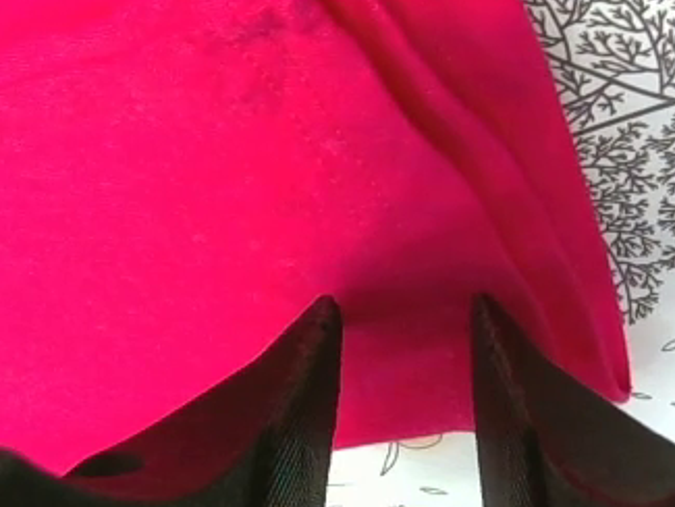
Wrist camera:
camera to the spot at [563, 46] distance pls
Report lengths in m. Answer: Its depth is about 0.122 m.
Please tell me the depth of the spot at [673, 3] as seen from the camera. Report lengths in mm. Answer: About 115 mm from the camera.
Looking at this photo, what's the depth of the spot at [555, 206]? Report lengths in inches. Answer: Maybe 5.4 in.
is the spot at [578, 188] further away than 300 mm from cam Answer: No.
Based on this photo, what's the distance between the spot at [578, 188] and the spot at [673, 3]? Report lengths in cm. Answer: Around 3.3 cm, point to point.
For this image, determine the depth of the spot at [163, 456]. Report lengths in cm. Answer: Roughly 8.0 cm from the viewpoint.
